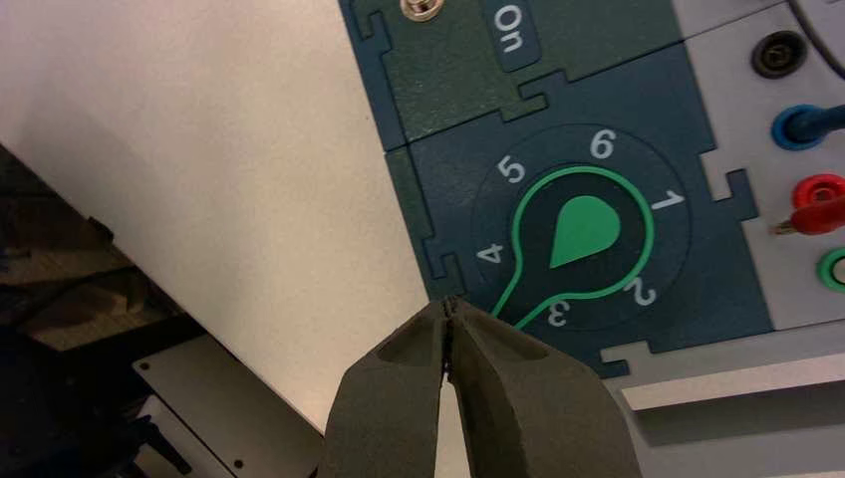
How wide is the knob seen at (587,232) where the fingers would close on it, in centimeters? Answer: 2.0 cm.
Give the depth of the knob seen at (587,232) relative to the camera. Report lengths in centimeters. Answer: 13.2 cm.
